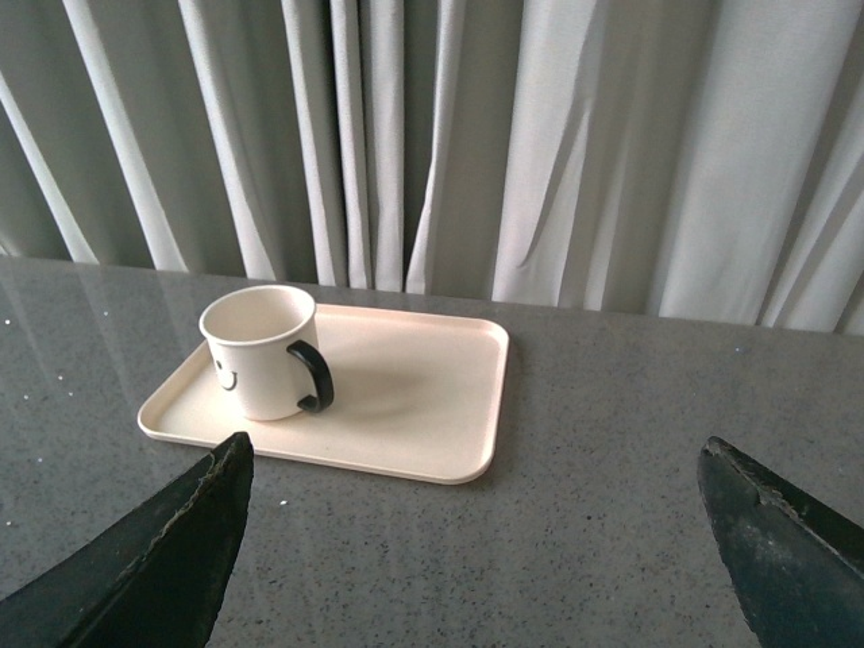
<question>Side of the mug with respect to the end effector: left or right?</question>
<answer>left</answer>
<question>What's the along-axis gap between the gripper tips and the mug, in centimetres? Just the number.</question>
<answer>35.0</answer>
